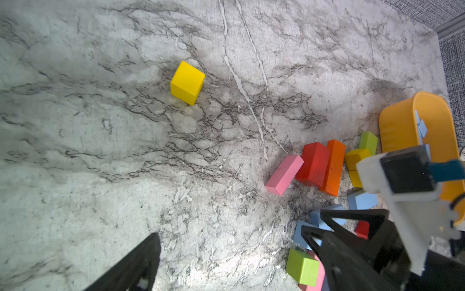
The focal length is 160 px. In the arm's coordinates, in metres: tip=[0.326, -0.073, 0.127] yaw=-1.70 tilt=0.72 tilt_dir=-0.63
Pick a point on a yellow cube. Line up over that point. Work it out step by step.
Yellow cube: pixel (186, 83)
Spot straight below the gripper: (201, 205)
Offset right in the image: about -0.026 m
Offset up in the image: about 0.130 m
Image right, in the arm's axes = (cos(yaw), sin(yaw)) = (cos(-1.70), sin(-1.70)) = (-0.129, -0.992)
Image up, in the arm's axes = (-sin(yaw), cos(yaw)) = (0.992, -0.129)
Move = offset right * image right + offset up * image up = -0.026 * (-0.129, -0.992) + 0.130 * (0.992, -0.129) = (0.132, 0.009) m
Target = tip + move = (0.326, -0.073) + (0.132, 0.009) = (0.458, -0.064) m
Distance to move = sqrt(0.132^2 + 0.009^2) = 0.132 m
Lined up already (within 0.02 m)? 0.132 >= 0.02, so no
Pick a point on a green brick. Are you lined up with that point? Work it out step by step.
Green brick: pixel (302, 266)
Spot straight below the gripper: (201, 205)
Offset right in the image: about 0.128 m
Offset up in the image: about -0.074 m
Image right, in the arm's axes = (cos(yaw), sin(yaw)) = (cos(-1.70), sin(-1.70)) = (-0.129, -0.992)
Image up, in the arm's axes = (-sin(yaw), cos(yaw)) = (0.992, -0.129)
Move = offset right * image right + offset up * image up = 0.128 * (-0.129, -0.992) + (-0.074) * (0.992, -0.129) = (-0.090, -0.117) m
Target = tip + move = (0.326, -0.073) + (-0.090, -0.117) = (0.236, -0.190) m
Distance to move = sqrt((-0.090)^2 + (-0.117)^2) = 0.148 m
Lined up (within 0.02 m)? 0.148 >= 0.02, so no
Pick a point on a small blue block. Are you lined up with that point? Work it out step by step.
Small blue block: pixel (362, 200)
Spot straight below the gripper: (201, 205)
Offset right in the image: about 0.275 m
Offset up in the image: about -0.007 m (as if seen from straight overhead; perspective puts the point's pixel above the landing spot)
Image right, in the arm's axes = (cos(yaw), sin(yaw)) = (cos(-1.70), sin(-1.70)) = (-0.129, -0.992)
Image up, in the arm's axes = (-sin(yaw), cos(yaw)) = (0.992, -0.129)
Move = offset right * image right + offset up * image up = 0.275 * (-0.129, -0.992) + (-0.007) * (0.992, -0.129) = (-0.042, -0.272) m
Target = tip + move = (0.326, -0.073) + (-0.042, -0.272) = (0.284, -0.345) m
Distance to move = sqrt((-0.042)^2 + (-0.272)^2) = 0.275 m
Lined up (within 0.02 m)? 0.275 >= 0.02, so no
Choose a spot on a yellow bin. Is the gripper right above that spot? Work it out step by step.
Yellow bin: pixel (399, 133)
Spot straight below the gripper: (201, 205)
Offset right in the image: about 0.361 m
Offset up in the image: about 0.106 m
Image right, in the arm's axes = (cos(yaw), sin(yaw)) = (cos(-1.70), sin(-1.70)) = (-0.129, -0.992)
Image up, in the arm's axes = (-sin(yaw), cos(yaw)) = (0.992, -0.129)
Move = offset right * image right + offset up * image up = 0.361 * (-0.129, -0.992) + 0.106 * (0.992, -0.129) = (0.059, -0.372) m
Target = tip + move = (0.326, -0.073) + (0.059, -0.372) = (0.385, -0.445) m
Distance to move = sqrt(0.059^2 + (-0.372)^2) = 0.377 m
Lined up (within 0.02 m)? 0.377 >= 0.02, so no
